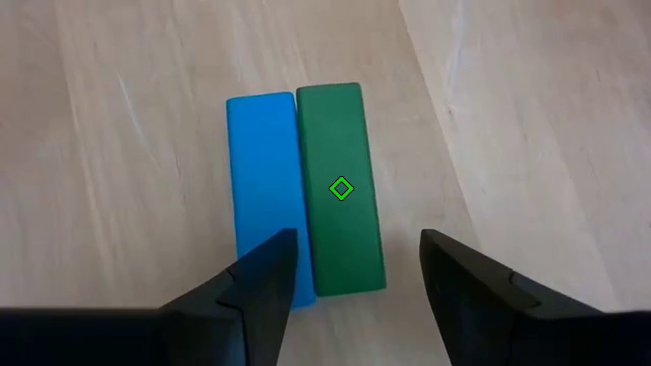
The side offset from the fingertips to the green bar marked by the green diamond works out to 0.006 meters to the left.
